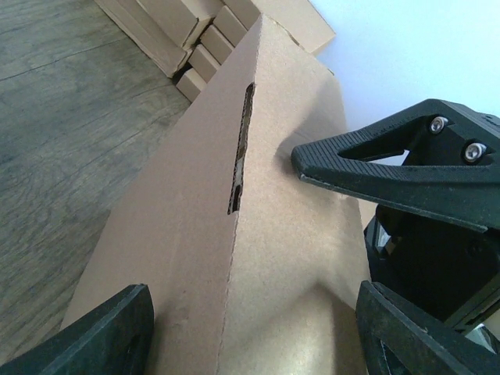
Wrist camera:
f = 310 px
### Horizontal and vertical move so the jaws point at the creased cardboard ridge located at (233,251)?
Pointing the fingers straight at the creased cardboard ridge located at (233,251) calls for a shift of 6 mm to the left and 22 mm up.

